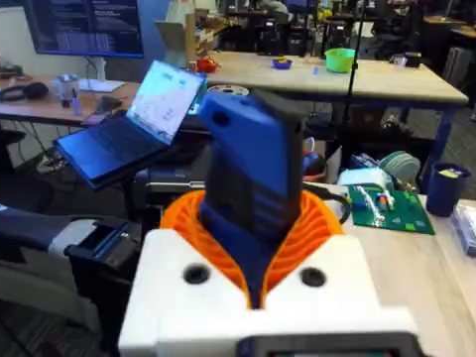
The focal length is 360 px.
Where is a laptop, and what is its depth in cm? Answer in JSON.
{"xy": [116, 144], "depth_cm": 108.0}
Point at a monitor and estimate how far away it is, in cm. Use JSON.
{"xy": [78, 28], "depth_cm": 185.0}
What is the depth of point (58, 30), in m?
1.872
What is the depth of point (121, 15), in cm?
178.8
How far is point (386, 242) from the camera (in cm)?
71.4
